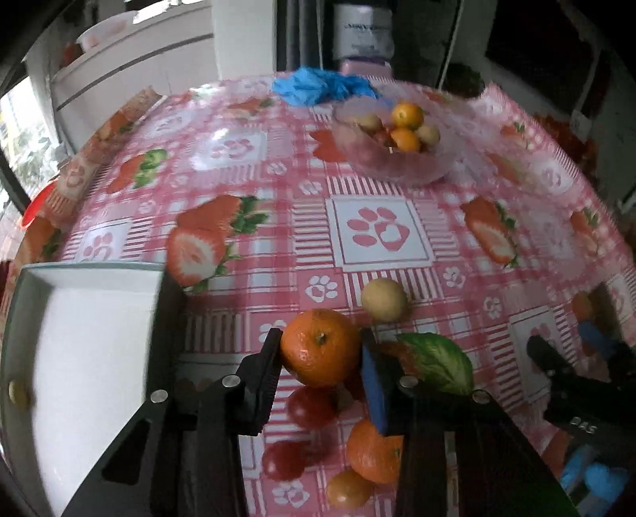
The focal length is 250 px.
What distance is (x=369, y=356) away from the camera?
3.79 inches

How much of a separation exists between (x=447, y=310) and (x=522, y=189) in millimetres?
261

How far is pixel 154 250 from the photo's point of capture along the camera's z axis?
0.16 m

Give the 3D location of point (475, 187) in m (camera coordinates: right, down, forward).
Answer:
(0.176, -0.096, 0.227)

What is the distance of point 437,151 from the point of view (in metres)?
0.20

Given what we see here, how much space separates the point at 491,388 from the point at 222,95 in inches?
20.99

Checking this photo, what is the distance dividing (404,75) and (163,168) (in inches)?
66.71

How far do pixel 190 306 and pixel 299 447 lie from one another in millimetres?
108

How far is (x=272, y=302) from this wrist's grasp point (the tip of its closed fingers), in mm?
38

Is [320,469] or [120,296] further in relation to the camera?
[120,296]

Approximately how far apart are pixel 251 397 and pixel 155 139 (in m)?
0.36

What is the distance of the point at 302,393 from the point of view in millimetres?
108

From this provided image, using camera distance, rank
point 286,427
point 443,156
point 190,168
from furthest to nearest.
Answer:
point 190,168, point 443,156, point 286,427

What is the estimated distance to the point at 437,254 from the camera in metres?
0.17

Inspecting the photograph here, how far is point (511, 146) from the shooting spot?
0.32 meters

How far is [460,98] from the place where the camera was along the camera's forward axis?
1.383 ft

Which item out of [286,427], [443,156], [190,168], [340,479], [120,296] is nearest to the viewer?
[340,479]

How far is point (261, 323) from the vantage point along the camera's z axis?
141 mm

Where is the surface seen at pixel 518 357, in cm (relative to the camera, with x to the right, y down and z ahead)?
(15.1, 6.5, 13.3)

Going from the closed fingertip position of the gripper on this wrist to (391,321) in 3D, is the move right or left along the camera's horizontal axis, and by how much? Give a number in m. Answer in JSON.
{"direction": "right", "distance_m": 0.044}

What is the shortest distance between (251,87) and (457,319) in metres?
0.48

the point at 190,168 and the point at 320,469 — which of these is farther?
the point at 190,168

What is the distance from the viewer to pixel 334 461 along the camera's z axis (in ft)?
0.34

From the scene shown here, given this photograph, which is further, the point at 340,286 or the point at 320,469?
the point at 340,286

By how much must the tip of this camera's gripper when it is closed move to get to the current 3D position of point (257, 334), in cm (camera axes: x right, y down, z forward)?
(-3.7, 0.2, 0.7)

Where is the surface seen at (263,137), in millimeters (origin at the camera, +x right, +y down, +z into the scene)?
(-65, -153, 244)

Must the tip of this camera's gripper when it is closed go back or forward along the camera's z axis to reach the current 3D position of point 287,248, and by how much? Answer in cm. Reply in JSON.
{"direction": "forward", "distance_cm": 3.9}
